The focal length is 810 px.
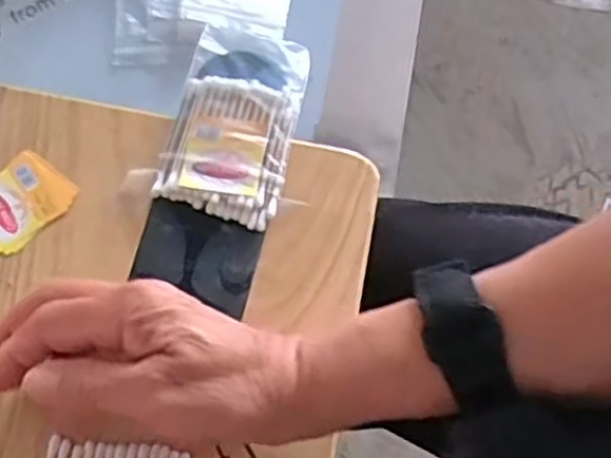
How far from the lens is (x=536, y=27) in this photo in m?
1.125

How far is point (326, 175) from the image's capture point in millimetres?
427

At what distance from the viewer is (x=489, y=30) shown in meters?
1.116

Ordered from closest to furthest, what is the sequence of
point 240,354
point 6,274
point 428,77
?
1. point 240,354
2. point 6,274
3. point 428,77

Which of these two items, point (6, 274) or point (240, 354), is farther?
point (6, 274)

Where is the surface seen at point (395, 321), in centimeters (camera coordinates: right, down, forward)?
(3.4, 3.6, 31.7)

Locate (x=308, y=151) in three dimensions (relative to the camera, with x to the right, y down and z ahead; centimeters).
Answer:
(0.1, -4.2, 43.2)

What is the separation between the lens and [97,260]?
396 millimetres

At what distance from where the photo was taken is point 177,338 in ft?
1.006

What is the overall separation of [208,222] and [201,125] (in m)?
0.053

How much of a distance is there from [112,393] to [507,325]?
0.486 ft

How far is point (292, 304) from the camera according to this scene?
39.6cm

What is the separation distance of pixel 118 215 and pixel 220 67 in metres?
0.103

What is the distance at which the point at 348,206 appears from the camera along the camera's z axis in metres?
0.420

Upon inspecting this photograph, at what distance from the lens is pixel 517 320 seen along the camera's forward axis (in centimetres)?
29.6

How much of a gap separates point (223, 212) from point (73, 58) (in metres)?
0.174

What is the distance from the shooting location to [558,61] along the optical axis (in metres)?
1.110

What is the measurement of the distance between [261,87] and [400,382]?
19.3cm

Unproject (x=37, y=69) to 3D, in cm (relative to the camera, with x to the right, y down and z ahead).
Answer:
(-17.1, -10.2, 49.9)

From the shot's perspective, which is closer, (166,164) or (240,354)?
(240,354)

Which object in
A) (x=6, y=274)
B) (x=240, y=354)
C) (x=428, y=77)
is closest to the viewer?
(x=240, y=354)

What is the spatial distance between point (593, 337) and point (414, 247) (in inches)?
5.66
